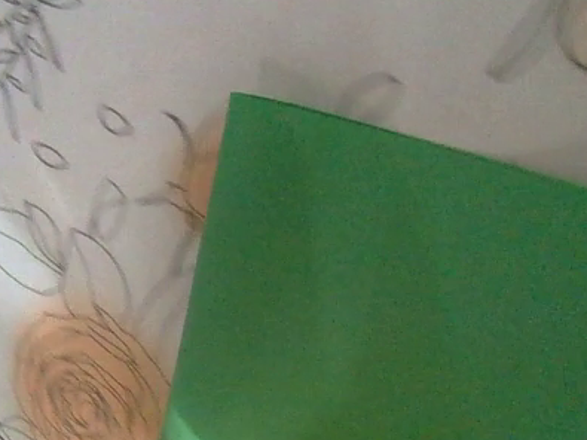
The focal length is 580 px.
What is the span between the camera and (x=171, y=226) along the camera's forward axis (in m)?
0.089

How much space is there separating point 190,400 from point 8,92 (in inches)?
2.38

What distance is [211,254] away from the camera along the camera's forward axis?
8.5 cm

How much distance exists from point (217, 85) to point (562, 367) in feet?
0.184

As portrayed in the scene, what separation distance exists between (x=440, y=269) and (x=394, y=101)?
2.1 centimetres

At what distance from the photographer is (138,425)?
10.0 centimetres

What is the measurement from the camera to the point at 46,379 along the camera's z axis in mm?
107

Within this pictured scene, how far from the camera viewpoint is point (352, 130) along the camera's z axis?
2.92 inches

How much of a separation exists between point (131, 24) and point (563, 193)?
0.061m

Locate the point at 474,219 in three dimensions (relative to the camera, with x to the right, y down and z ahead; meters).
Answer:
(0.021, 0.000, 0.070)

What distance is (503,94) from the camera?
6.8cm

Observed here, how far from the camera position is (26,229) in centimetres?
10.1

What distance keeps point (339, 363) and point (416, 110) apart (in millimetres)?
34

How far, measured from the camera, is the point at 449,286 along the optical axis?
72mm

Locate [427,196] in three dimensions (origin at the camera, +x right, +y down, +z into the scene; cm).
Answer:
(1.6, -0.3, 7.2)

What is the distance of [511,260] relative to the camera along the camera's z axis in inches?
2.72

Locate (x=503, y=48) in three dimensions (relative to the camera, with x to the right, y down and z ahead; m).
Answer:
(0.023, -0.018, 0.067)

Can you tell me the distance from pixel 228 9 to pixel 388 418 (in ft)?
0.191

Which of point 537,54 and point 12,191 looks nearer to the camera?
point 537,54

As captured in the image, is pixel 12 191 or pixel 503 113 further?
pixel 12 191

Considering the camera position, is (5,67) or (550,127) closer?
(550,127)
